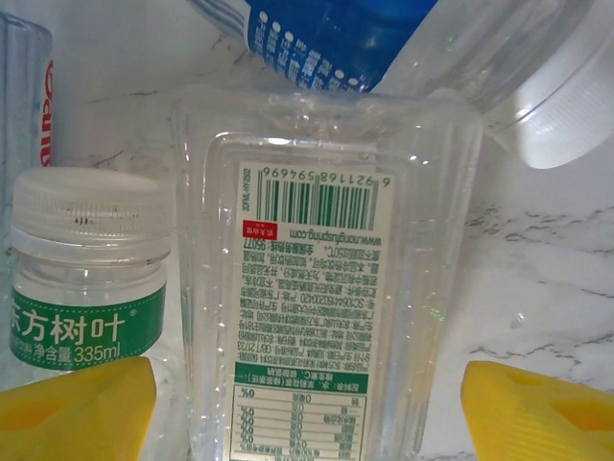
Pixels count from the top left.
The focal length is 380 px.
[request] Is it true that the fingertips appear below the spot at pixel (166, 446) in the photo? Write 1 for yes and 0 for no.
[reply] 0
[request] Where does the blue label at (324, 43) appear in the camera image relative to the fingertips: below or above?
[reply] above
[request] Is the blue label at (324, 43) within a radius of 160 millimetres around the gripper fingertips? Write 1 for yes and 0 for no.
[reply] 1
